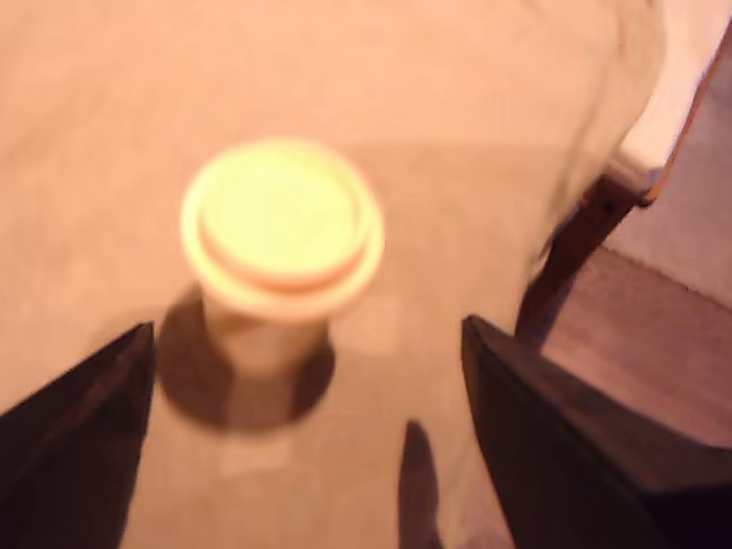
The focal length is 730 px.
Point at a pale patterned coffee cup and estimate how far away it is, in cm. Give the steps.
Location: (279, 215)
Endpoints: (199, 276), (381, 225)
Size in pixels = sqrt((381 - 199)**2 + (276 - 225)**2) = 189 px
Actual size ~ 3.4 cm
Distance from the camera = focal length * actual size / size in pixels = 730 * 3.4 / 189 = 13.1 cm
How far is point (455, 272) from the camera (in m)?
0.172
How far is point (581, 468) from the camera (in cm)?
8.3
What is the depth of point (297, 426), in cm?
14.5
